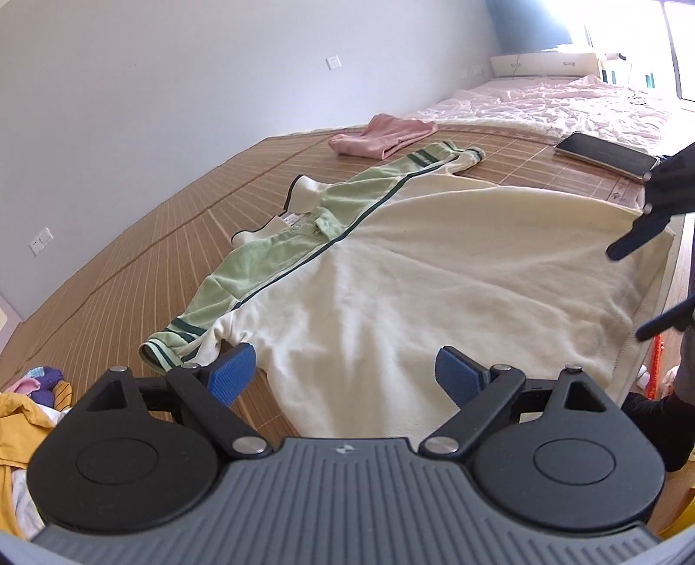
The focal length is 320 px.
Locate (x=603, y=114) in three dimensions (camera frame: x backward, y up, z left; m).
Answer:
(-1.124, 0.818, -1.327)

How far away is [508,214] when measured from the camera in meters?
0.309

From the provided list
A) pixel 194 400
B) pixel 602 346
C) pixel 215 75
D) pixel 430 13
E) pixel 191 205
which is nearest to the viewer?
pixel 194 400

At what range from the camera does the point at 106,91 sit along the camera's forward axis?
1.180 metres

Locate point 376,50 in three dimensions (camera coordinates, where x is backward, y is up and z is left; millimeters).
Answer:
(-1892, 1563, -212)

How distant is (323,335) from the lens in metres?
0.280

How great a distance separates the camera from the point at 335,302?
30.5 centimetres

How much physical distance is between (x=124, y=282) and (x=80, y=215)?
1.187m

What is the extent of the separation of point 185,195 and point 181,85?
2.318 feet

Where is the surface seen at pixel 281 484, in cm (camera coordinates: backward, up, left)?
(-4.8, -3.8, 1.2)

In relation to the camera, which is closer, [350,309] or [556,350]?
[556,350]

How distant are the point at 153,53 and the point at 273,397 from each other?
1909 mm

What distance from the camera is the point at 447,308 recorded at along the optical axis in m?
0.259

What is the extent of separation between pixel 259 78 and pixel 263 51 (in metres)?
0.184

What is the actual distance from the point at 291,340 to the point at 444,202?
0.744ft

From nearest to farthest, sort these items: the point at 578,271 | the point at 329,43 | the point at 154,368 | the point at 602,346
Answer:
1. the point at 602,346
2. the point at 578,271
3. the point at 154,368
4. the point at 329,43

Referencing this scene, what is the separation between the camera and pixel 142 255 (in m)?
0.787

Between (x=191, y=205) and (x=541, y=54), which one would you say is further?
(x=541, y=54)

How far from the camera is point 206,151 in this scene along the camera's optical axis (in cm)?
161.9

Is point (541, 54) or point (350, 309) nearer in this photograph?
point (350, 309)

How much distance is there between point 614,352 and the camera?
0.171 metres

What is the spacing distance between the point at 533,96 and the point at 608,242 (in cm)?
208.3

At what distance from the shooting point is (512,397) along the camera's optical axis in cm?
7.8
